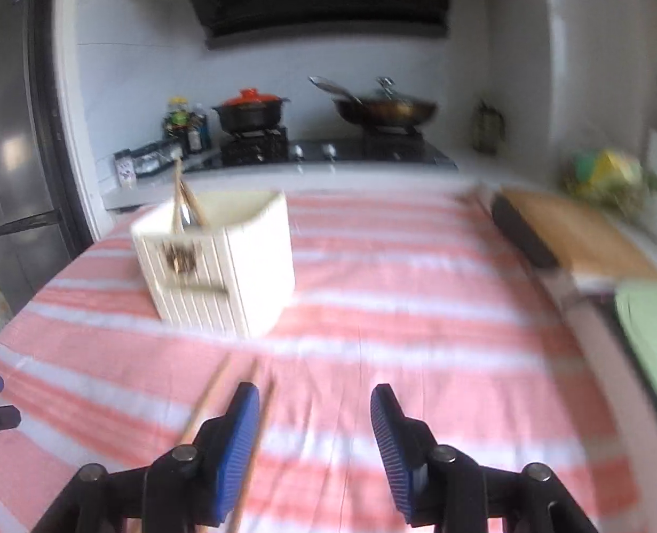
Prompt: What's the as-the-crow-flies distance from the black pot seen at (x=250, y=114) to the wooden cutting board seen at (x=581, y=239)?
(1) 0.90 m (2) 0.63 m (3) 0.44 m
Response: 1

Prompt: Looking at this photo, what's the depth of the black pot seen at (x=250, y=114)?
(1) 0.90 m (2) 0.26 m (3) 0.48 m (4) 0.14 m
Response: 1

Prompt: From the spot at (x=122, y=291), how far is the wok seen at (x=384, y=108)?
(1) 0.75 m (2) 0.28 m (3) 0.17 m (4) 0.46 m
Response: 1

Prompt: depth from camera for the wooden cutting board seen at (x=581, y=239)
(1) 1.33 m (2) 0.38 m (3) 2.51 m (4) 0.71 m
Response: 2

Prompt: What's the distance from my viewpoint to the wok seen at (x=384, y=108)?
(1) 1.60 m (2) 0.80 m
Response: 2

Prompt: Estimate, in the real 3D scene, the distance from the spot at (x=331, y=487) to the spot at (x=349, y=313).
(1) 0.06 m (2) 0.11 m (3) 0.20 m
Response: 3

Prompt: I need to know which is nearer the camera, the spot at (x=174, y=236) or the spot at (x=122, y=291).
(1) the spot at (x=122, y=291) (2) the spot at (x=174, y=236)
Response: 2

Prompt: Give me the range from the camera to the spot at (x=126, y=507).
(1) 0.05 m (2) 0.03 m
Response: 1

